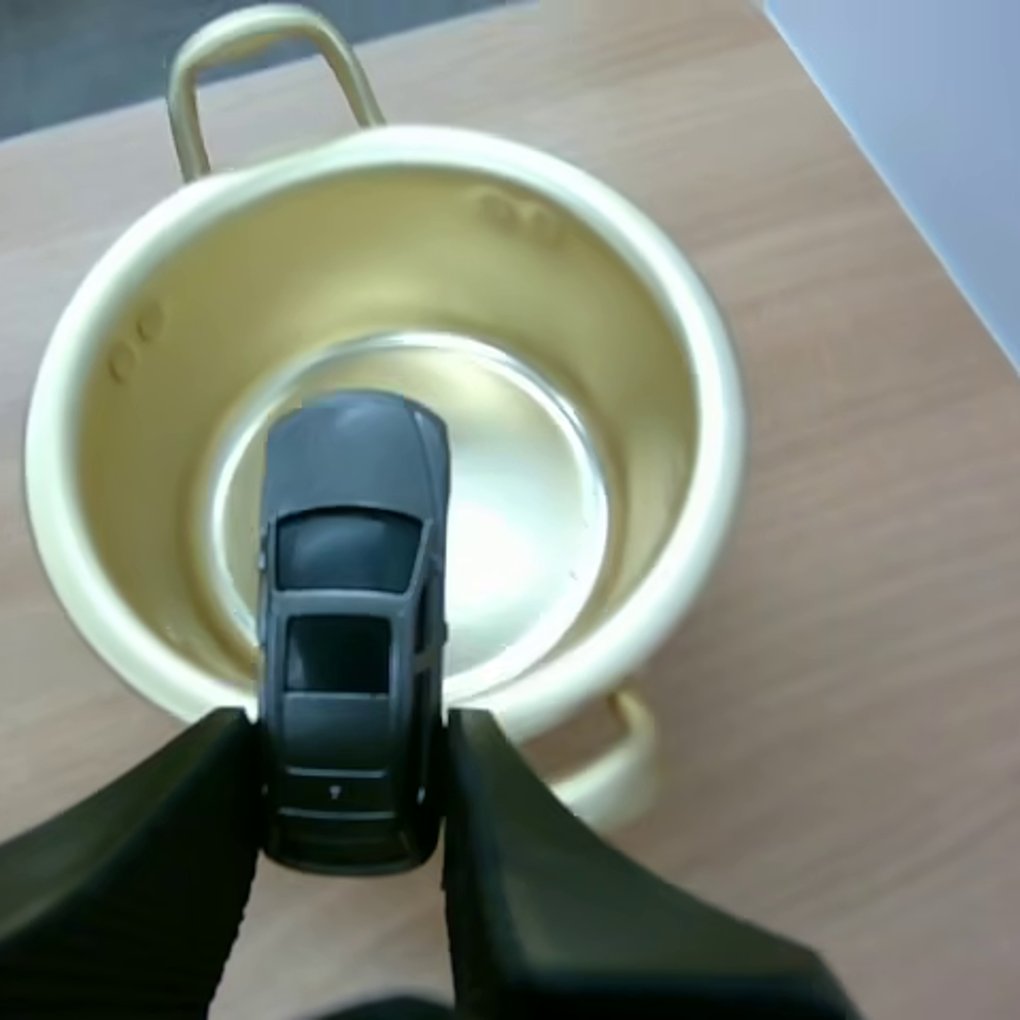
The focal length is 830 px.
> To pick up the small dark grey toy car, how wide is it across? No need to be exact.
24 millimeters.
> real length of the small dark grey toy car? No need to be exact.
66 millimeters.
> Which has more distance from the camera: the shiny gold pot at column 649, row 360 or the small dark grey toy car?
The shiny gold pot.
> The open pot at column 693, row 381 is how far from the camera? No need to be exact.
187 millimeters.
